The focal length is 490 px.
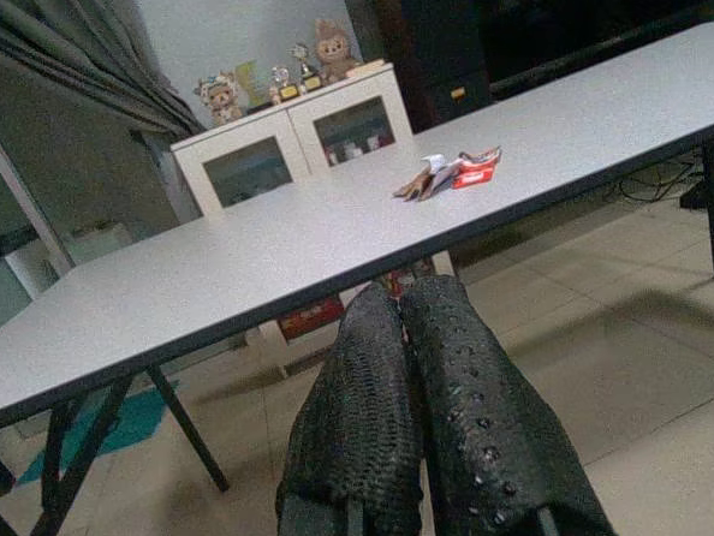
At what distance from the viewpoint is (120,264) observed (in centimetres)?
94.7

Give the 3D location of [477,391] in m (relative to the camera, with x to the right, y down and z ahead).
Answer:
(0.016, 0.016, 0.063)

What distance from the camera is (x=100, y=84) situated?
152.1cm

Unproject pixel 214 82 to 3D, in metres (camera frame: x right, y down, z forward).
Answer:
(-0.447, -0.584, 1.533)

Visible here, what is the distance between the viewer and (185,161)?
4.494 feet

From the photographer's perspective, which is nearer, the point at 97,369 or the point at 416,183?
the point at 97,369

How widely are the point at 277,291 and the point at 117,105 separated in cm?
130.6

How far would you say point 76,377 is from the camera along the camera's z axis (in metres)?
0.53

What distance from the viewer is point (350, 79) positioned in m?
1.42

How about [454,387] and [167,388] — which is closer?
[454,387]

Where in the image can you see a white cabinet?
(303, 136)

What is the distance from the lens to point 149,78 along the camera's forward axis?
1.52m

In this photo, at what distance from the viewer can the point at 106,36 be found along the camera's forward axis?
1.45 metres

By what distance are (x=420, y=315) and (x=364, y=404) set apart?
0.02m

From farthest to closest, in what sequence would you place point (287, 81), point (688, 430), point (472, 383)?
point (287, 81), point (688, 430), point (472, 383)

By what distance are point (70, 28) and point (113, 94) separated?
0.20 metres

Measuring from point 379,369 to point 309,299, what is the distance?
474 millimetres

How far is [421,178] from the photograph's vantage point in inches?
27.06
